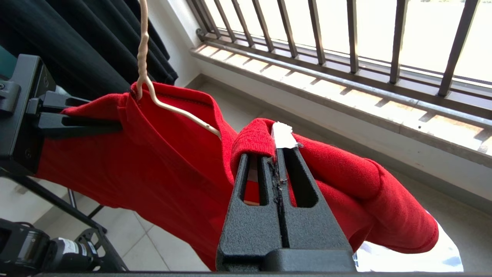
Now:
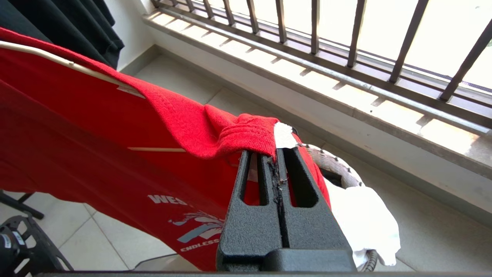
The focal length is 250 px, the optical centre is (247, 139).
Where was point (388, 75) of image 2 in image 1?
[436, 89]
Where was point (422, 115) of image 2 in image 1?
[481, 129]
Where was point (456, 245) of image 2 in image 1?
out of view
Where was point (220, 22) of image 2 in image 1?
[260, 49]
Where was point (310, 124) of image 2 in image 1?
[354, 142]
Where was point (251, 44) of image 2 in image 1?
[291, 68]
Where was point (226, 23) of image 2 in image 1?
[266, 49]
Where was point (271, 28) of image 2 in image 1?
[310, 51]
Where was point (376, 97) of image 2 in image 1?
[424, 113]
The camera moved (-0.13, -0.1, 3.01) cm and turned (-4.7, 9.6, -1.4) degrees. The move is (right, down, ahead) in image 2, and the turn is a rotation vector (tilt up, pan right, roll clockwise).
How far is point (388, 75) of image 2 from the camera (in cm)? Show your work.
In image 1: (436, 89)
Lens distortion: small
Without the rotation = (436, 89) rotated by (4.7, -9.6, 1.4) degrees = (381, 77)
Disparity in x = 381 - 388 = -7 px, too small to triangulate
Depth ~ 70.5 cm
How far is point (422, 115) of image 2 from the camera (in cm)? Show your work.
In image 1: (481, 129)
Lens distortion: small
Without the rotation = (481, 129) rotated by (4.7, -9.6, 1.4) degrees = (414, 115)
Disparity in x = 414 - 422 = -8 px, too small to triangulate
Depth ~ 68.1 cm
